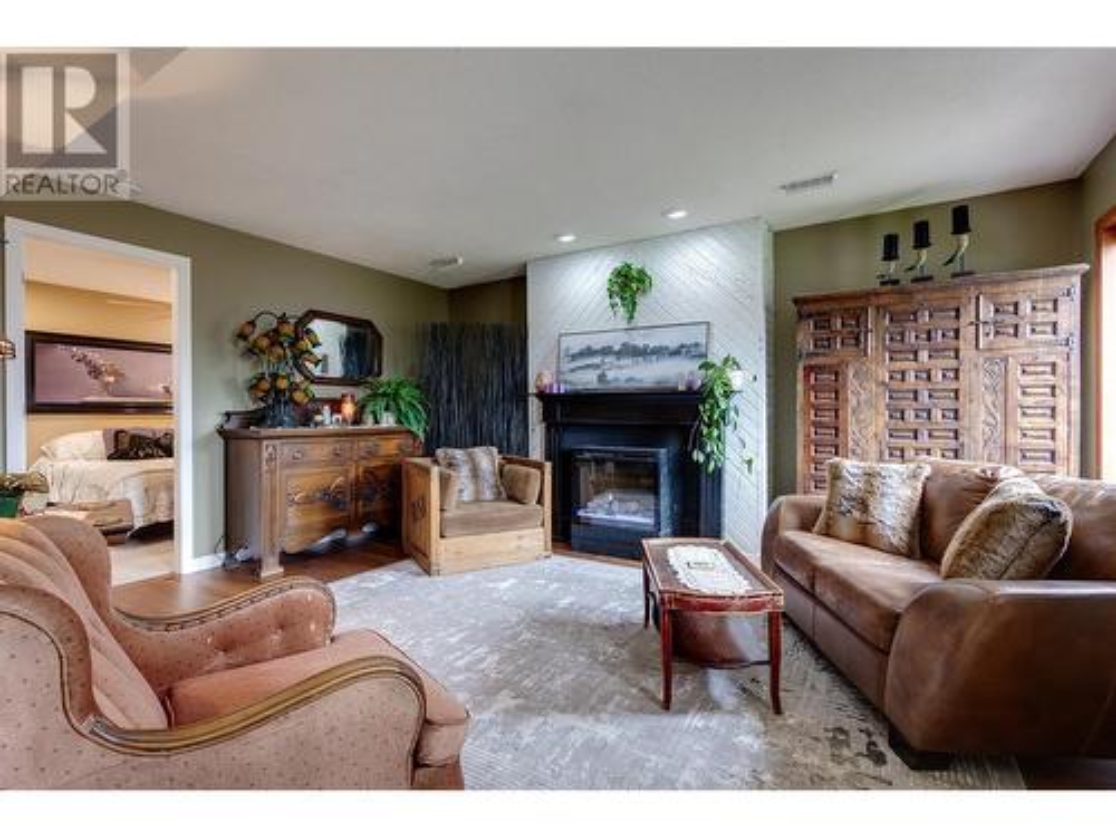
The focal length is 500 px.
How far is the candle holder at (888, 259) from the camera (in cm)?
343.2
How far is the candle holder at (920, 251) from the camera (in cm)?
329.7
